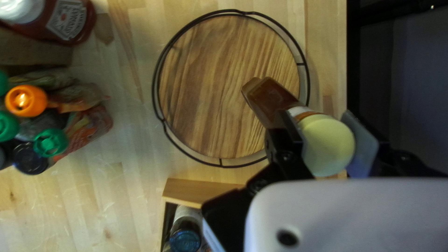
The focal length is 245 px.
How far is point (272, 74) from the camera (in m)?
0.40
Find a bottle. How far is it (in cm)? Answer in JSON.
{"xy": [270, 99], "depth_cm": 21.8}
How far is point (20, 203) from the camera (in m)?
0.43
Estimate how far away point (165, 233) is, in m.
0.40
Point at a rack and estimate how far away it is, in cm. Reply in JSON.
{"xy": [205, 93], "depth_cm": 39.2}
